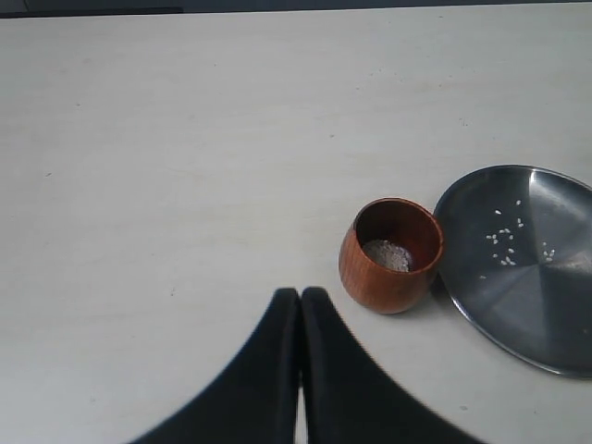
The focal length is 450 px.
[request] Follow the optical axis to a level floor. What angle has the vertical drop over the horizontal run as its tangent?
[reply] 58 degrees
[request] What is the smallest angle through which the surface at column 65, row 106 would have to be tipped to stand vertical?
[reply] 90 degrees
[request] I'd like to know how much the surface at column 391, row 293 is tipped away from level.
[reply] 85 degrees
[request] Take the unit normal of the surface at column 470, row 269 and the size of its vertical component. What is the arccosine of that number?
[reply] 11 degrees
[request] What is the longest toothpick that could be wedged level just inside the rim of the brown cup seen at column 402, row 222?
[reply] 6.4 cm
